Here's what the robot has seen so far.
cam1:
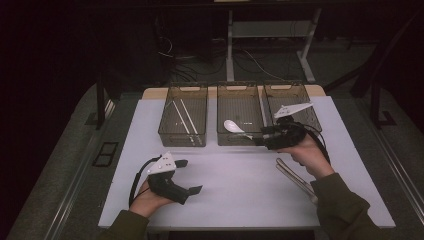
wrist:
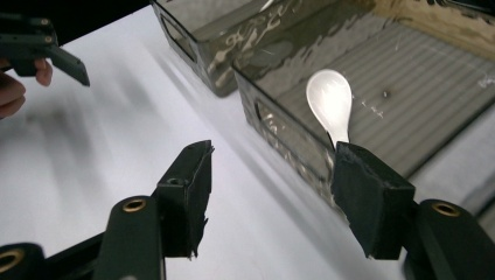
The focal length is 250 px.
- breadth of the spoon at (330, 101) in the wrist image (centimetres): 4
